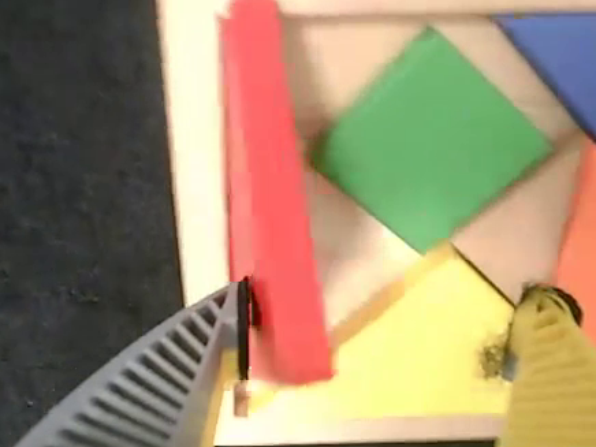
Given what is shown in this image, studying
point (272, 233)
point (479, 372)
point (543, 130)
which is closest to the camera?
point (272, 233)

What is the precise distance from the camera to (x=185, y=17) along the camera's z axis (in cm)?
11.8

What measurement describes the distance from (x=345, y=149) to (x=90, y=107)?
55 mm

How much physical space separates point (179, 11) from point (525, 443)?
0.09 m

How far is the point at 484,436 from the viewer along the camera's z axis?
0.17 m

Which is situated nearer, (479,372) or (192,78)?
(192,78)

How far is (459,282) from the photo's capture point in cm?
14.5

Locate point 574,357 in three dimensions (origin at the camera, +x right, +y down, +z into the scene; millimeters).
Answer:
(46, 22, 106)

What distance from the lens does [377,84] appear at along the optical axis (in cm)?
12.6

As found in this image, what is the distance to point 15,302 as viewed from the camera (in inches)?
5.91

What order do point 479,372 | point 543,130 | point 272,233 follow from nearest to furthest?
1. point 272,233
2. point 543,130
3. point 479,372

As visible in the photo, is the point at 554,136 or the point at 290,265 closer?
the point at 290,265

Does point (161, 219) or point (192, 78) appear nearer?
point (192, 78)

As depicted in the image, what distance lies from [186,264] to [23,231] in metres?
0.04

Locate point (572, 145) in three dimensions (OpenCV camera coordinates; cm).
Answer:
(5.7, -1.6, 13.0)

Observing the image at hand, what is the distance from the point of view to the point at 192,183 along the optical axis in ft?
0.45

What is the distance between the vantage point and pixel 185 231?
0.14 metres

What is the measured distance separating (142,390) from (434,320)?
0.08 meters

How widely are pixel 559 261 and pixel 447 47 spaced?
5.7cm

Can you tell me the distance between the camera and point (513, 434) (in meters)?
0.09

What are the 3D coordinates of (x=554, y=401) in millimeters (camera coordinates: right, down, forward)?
(39, 27, 97)

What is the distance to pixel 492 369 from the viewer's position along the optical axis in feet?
0.52
